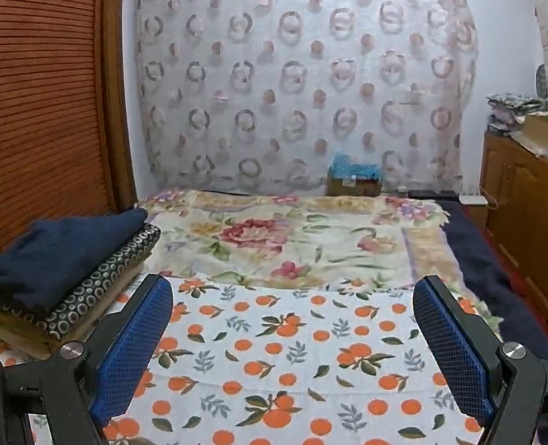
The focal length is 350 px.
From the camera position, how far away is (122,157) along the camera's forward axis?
1490 millimetres

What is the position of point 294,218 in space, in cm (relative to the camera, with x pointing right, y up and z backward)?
(8.1, 1.6, -139.5)

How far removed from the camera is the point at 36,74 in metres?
0.88

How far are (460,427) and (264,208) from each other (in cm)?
127.5

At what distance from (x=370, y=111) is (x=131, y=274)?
1844 millimetres

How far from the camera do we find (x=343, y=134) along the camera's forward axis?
6.807ft

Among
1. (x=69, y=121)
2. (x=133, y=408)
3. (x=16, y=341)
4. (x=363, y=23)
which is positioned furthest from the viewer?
(x=363, y=23)

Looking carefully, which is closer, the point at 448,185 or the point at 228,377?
the point at 228,377

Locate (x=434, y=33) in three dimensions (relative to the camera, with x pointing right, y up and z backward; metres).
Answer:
(0.962, 1.123, -1.705)

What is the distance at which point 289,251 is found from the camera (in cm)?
114.9

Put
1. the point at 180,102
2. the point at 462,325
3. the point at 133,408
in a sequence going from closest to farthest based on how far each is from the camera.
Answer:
the point at 462,325
the point at 133,408
the point at 180,102

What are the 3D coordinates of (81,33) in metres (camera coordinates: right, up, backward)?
(-0.763, 0.706, -1.049)

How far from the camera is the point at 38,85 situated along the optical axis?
905 millimetres

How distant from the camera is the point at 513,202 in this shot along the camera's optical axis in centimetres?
158.9

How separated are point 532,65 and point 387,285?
1946mm

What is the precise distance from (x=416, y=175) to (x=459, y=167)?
30.5cm

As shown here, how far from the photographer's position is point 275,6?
1829 mm

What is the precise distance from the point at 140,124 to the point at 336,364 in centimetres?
232.2

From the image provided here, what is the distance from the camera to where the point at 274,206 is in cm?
149.7

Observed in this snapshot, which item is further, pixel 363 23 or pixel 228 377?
pixel 363 23

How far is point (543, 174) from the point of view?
126.5 centimetres

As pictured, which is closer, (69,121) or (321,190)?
(69,121)

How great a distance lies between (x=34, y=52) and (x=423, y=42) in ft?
6.54
